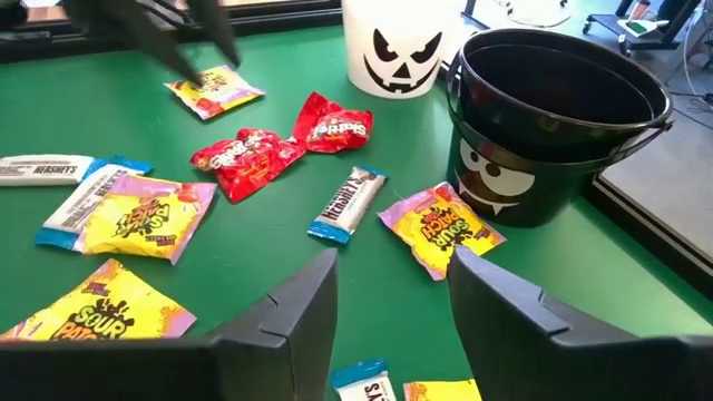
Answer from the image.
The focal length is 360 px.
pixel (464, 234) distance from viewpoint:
11.3 inches
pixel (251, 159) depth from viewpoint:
12.8 inches
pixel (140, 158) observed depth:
12.9 inches
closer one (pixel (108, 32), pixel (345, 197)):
pixel (108, 32)
